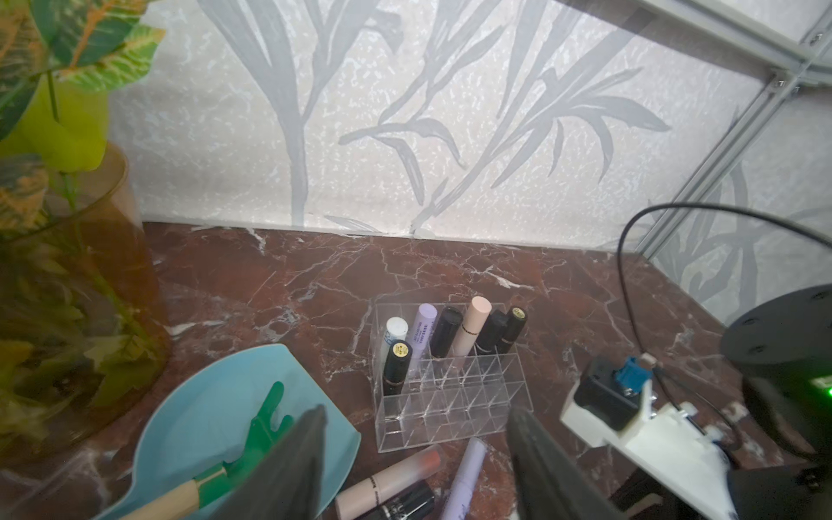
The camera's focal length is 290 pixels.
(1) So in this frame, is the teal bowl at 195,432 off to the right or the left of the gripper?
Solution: left
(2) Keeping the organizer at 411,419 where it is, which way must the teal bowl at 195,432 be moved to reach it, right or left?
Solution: right
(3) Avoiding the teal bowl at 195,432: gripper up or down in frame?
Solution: up
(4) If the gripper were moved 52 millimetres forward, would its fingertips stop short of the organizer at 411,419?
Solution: yes
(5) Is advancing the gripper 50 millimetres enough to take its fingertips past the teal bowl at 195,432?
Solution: no
